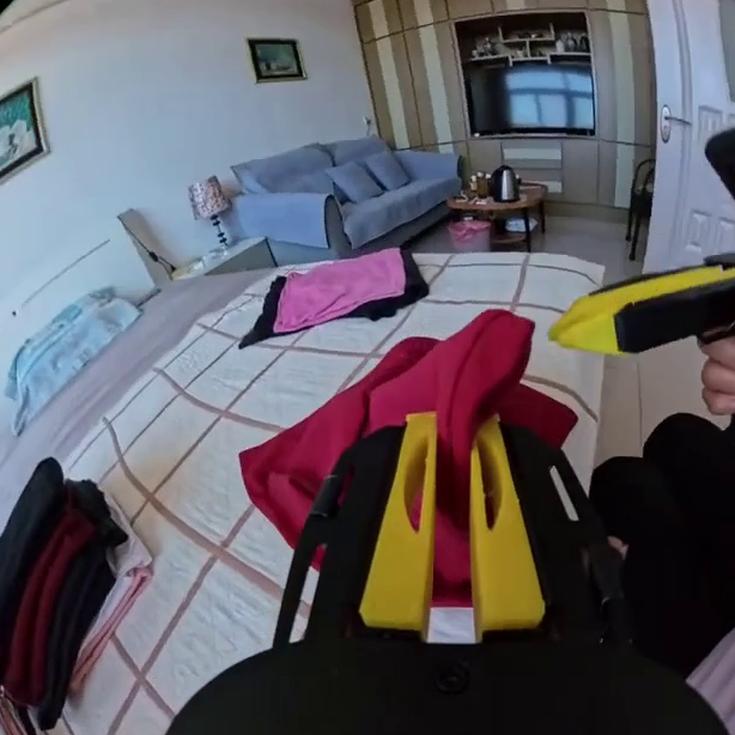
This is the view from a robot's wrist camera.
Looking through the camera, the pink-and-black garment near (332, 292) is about 744 millimeters away.
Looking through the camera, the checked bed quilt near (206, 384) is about 663 millimeters away.
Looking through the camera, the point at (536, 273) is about 633 millimeters away.
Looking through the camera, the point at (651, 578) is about 224 millimeters away.
